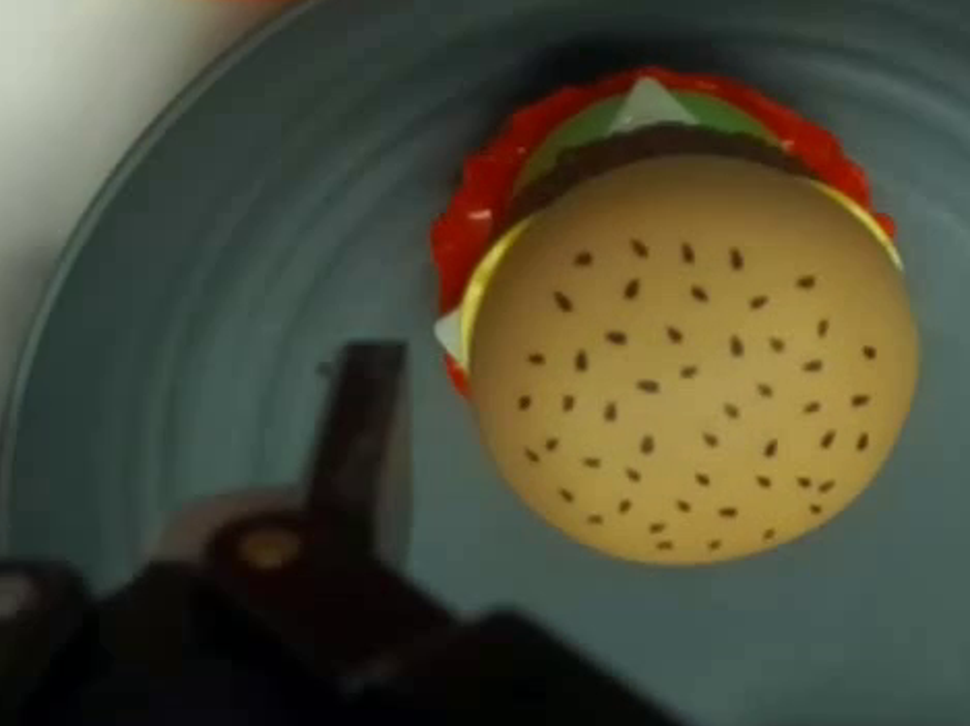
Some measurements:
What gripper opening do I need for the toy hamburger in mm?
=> I'd say 69 mm.
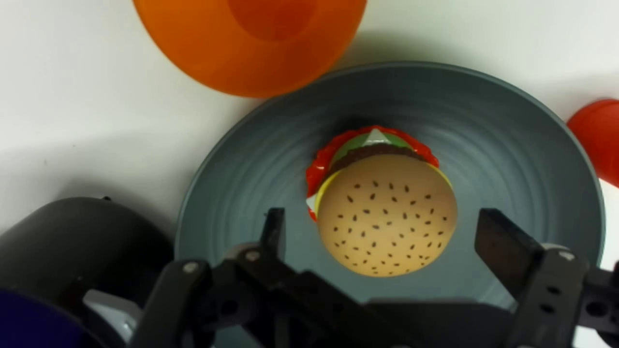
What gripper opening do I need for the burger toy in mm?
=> I'd say 64 mm.
